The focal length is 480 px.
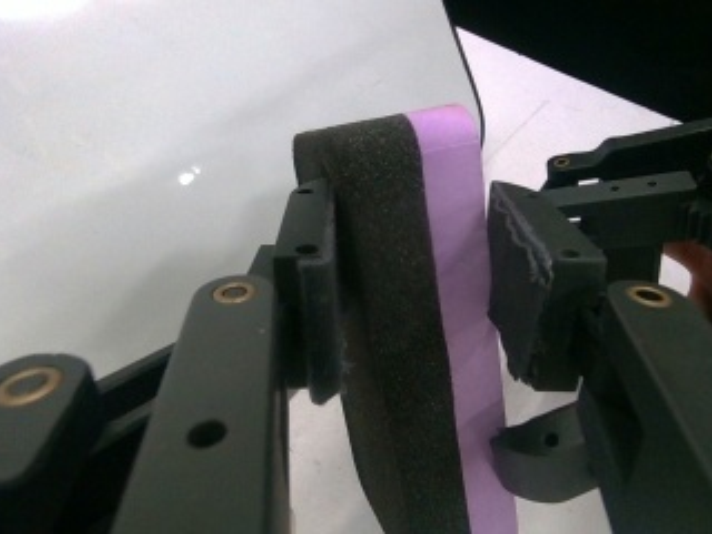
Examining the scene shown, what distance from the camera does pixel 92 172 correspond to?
0.142 meters

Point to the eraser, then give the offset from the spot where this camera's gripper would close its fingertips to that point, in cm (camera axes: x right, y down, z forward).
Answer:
(401, 277), offset (0.0, 0.7, 0.2)

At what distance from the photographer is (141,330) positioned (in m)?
0.149

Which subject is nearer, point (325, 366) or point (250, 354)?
point (250, 354)

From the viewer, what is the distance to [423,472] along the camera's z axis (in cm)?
11.9

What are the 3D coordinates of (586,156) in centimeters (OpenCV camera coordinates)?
(7.9, -3.8, 16.0)

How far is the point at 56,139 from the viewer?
0.446 ft

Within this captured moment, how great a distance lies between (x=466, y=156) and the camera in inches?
4.31

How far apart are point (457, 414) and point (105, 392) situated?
78 mm

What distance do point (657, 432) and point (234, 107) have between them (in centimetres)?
15.9

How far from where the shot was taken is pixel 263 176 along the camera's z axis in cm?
17.9

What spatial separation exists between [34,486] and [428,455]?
87 millimetres

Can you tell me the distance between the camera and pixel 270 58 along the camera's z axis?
0.182m

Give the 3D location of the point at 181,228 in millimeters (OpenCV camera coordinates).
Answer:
(-56, -13, 158)

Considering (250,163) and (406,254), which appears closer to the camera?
(406,254)

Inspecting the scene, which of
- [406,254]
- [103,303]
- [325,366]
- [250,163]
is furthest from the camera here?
[250,163]

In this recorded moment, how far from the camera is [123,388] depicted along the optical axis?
0.248 feet

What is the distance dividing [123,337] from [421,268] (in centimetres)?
9.3
